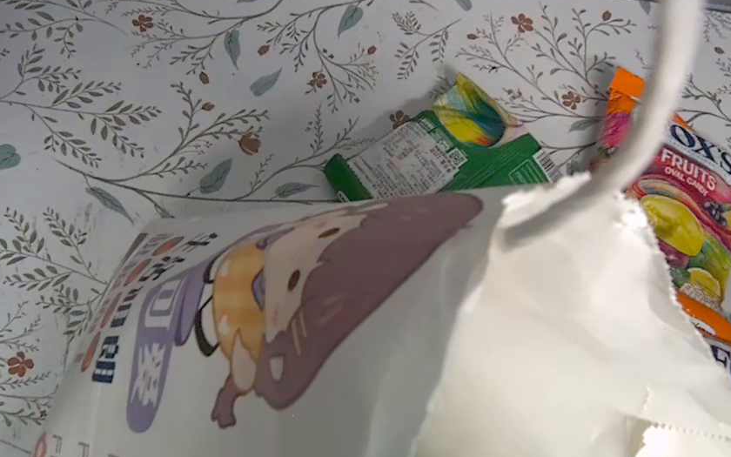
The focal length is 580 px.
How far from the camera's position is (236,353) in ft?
0.429

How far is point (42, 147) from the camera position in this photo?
0.401 metres

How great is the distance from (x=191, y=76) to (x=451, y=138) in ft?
0.658

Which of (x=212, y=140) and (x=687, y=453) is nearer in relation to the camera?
(x=687, y=453)

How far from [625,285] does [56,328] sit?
0.338m

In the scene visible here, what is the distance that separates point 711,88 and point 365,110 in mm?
303

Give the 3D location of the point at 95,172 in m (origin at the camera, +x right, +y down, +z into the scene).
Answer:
(-0.191, -0.037, 0.402)

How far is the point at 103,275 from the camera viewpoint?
382mm

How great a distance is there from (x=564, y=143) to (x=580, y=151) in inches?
0.55

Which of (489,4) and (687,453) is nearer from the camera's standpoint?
(687,453)

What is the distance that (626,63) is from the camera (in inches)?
20.02

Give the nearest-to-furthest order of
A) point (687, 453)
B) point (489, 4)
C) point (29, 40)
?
1. point (687, 453)
2. point (29, 40)
3. point (489, 4)

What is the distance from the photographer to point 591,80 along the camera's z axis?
19.55 inches

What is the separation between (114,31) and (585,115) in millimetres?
380

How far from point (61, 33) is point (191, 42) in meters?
0.097

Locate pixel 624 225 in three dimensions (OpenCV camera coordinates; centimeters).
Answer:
(6.6, -0.1, 15.4)

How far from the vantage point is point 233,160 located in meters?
0.423

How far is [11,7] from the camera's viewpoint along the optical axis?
16.91 inches

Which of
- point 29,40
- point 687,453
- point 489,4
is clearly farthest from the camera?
point 489,4

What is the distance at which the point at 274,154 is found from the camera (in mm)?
430

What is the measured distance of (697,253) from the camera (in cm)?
42.1

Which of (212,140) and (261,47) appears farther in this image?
(261,47)

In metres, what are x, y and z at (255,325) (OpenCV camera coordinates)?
(-0.025, 0.020, 0.130)
